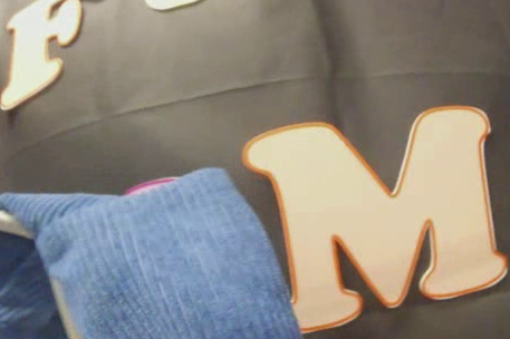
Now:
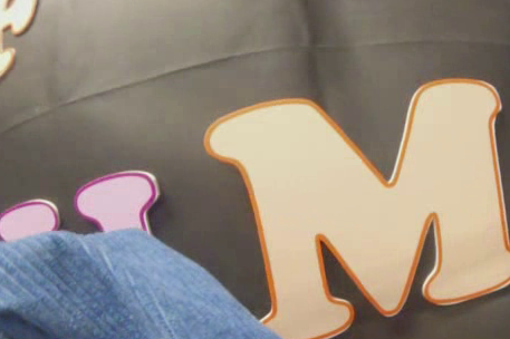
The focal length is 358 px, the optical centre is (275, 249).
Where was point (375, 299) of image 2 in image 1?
[380, 292]
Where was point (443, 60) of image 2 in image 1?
[442, 89]
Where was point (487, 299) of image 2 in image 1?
[476, 295]
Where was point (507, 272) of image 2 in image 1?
[494, 272]
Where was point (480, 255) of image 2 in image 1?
[470, 257]
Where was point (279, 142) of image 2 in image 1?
[304, 158]
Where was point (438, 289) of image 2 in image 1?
[433, 285]
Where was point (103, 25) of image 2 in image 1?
[147, 45]
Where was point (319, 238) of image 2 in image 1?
[335, 238]
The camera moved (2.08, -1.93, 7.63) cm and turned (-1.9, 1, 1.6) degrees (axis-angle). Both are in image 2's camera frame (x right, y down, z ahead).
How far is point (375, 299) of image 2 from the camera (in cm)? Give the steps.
Same point in image 1: (380, 292)
Lens distortion: too large to triangulate
Depth by eye ≈ 38.7 cm
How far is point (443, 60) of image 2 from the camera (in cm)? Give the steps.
Same point in image 1: (442, 89)
Lens distortion: too large to triangulate
Depth by eye ≈ 33.9 cm
